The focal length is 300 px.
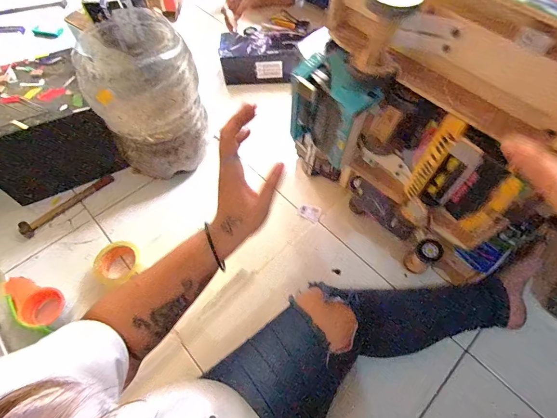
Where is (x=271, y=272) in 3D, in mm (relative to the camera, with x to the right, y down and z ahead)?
(-16, 146, 702)

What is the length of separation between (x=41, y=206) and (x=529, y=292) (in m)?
1.137

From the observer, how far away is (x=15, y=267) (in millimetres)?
717

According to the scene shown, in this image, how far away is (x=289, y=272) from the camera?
69.8cm

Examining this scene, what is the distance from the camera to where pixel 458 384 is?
1.909 feet

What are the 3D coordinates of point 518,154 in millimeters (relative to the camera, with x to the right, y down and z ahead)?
(177, -40, 224)

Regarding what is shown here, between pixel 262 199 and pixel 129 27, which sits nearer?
pixel 262 199

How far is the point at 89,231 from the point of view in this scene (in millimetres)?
761

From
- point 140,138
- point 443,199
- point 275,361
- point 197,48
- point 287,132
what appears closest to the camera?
point 443,199

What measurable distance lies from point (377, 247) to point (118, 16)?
78.8 cm

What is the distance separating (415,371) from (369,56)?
1.997 feet

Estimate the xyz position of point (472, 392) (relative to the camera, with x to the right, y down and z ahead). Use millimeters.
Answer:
(364, 345, 571)

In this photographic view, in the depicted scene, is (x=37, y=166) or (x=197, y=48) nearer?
(x=37, y=166)

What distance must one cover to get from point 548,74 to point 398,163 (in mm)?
238

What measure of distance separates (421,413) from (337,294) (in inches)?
11.31

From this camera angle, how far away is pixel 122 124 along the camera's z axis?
651mm

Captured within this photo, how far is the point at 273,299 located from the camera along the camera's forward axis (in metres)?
0.671

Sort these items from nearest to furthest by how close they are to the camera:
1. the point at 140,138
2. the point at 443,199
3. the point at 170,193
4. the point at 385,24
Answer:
the point at 385,24 → the point at 443,199 → the point at 140,138 → the point at 170,193

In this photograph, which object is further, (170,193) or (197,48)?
(197,48)

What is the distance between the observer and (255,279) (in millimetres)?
692

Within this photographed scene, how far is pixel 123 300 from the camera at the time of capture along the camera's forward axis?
0.346 meters

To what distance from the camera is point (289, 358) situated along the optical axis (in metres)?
0.463

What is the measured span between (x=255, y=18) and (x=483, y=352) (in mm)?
1335
